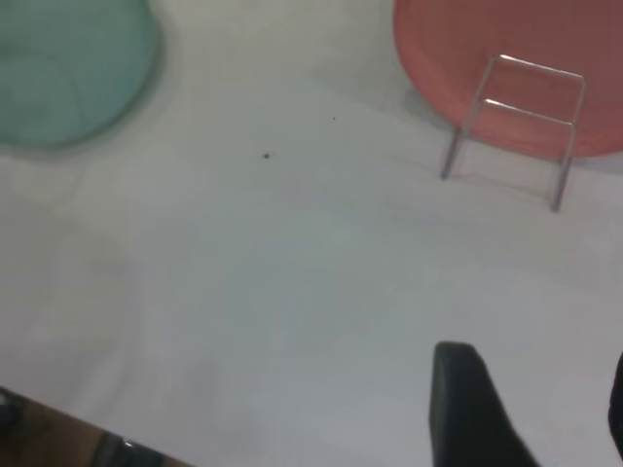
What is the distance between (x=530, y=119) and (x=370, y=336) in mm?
207

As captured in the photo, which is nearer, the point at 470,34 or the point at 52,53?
the point at 470,34

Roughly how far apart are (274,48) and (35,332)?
321 millimetres

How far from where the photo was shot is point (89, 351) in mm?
461

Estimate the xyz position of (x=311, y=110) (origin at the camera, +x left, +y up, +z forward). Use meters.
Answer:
(-0.004, 0.112, 0.518)

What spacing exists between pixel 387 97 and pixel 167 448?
331 millimetres

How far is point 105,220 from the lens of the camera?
1.654 feet

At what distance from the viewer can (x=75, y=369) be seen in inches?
17.97

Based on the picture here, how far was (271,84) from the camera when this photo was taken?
535 mm

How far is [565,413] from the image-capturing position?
396 millimetres

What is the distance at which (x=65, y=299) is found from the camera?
1.578 ft

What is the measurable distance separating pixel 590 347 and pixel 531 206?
11.2cm

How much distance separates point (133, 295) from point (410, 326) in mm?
218

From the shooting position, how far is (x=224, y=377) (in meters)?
0.44

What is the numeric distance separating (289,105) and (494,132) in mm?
175

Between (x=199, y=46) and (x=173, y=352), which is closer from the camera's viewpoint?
(x=173, y=352)

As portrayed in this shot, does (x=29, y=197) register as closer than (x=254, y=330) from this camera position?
No

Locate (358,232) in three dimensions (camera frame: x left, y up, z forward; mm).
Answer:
(-41, 5, 468)

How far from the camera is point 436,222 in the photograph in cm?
46.1

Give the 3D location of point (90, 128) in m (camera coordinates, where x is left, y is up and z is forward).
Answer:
(0.194, 0.098, 0.535)

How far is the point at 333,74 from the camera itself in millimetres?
530
